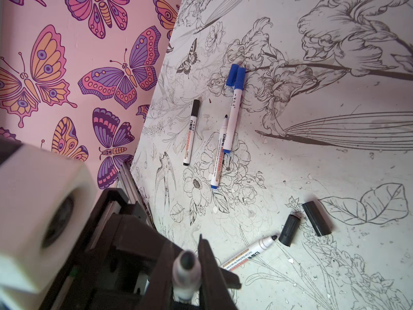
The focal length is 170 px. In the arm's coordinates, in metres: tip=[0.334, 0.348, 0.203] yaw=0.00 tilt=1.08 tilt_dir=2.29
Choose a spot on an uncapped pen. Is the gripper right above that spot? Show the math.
Uncapped pen: pixel (250, 254)
Going straight down, the gripper lands at: (305, 221)
Error right in the image: about -0.079 m
Error up in the image: about -0.047 m
Image right, in the arm's axes = (cos(yaw), sin(yaw)) = (cos(0.00), sin(0.00)) = (1.000, 0.000)
Image up, in the arm's axes = (-sin(yaw), cos(yaw)) = (0.000, 1.000)
Move = error right * image right + error up * image up = -0.079 * (1.000, 0.000) + (-0.047) * (0.000, 1.000) = (-0.079, -0.047) m
Target = tip + move = (0.334, 0.348) + (-0.079, -0.047) = (0.255, 0.301) m
Distance to move = sqrt((-0.079)^2 + (-0.047)^2) = 0.092 m
Lined up (within 0.02 m)? 0.092 >= 0.02, so no
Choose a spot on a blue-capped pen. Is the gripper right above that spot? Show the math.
Blue-capped pen: pixel (233, 108)
Going straight down, the gripper lands at: (305, 221)
Error right in the image: about -0.073 m
Error up in the image: about 0.166 m
Image right, in the arm's axes = (cos(yaw), sin(yaw)) = (cos(0.00), sin(0.00)) = (1.000, 0.000)
Image up, in the arm's axes = (-sin(yaw), cos(yaw)) = (0.000, 1.000)
Move = error right * image right + error up * image up = -0.073 * (1.000, 0.000) + 0.166 * (0.000, 1.000) = (-0.073, 0.166) m
Target = tip + move = (0.334, 0.348) + (-0.073, 0.166) = (0.261, 0.514) m
Distance to move = sqrt((-0.073)^2 + 0.166^2) = 0.181 m
Lined up (within 0.02 m)? 0.181 >= 0.02, so no
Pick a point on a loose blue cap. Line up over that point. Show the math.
Loose blue cap: pixel (231, 75)
Going straight down, the gripper lands at: (305, 221)
Error right in the image: about -0.072 m
Error up in the image: about 0.224 m
Image right, in the arm's axes = (cos(yaw), sin(yaw)) = (cos(0.00), sin(0.00)) = (1.000, 0.000)
Image up, in the arm's axes = (-sin(yaw), cos(yaw)) = (0.000, 1.000)
Move = error right * image right + error up * image up = -0.072 * (1.000, 0.000) + 0.224 * (0.000, 1.000) = (-0.072, 0.224) m
Target = tip + move = (0.334, 0.348) + (-0.072, 0.224) = (0.262, 0.572) m
Distance to move = sqrt((-0.072)^2 + 0.224^2) = 0.235 m
Lined up to begin with (within 0.02 m)? 0.235 >= 0.02, so no
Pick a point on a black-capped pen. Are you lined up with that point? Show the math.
Black-capped pen: pixel (191, 132)
Going straight down, the gripper lands at: (305, 221)
Error right in the image: about -0.187 m
Error up in the image: about 0.160 m
Image right, in the arm's axes = (cos(yaw), sin(yaw)) = (cos(0.00), sin(0.00)) = (1.000, 0.000)
Image up, in the arm's axes = (-sin(yaw), cos(yaw)) = (0.000, 1.000)
Move = error right * image right + error up * image up = -0.187 * (1.000, 0.000) + 0.160 * (0.000, 1.000) = (-0.187, 0.160) m
Target = tip + move = (0.334, 0.348) + (-0.187, 0.160) = (0.147, 0.508) m
Distance to move = sqrt((-0.187)^2 + 0.160^2) = 0.246 m
Lined up (within 0.02 m)? 0.246 >= 0.02, so no
